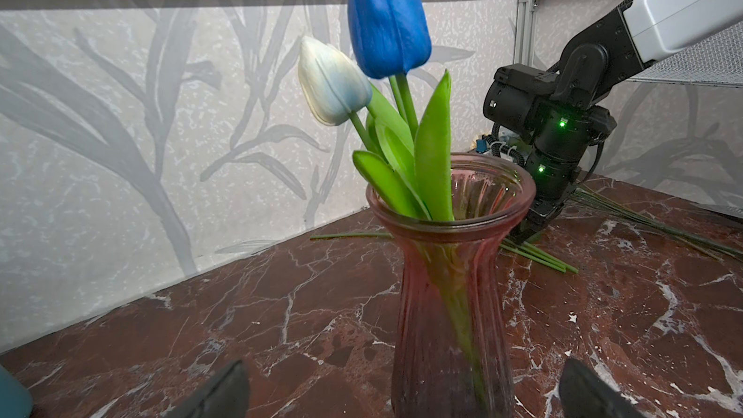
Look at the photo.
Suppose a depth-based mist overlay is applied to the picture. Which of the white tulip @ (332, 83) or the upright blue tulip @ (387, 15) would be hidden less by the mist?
the upright blue tulip

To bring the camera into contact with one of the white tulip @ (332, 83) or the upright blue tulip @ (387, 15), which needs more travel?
the white tulip

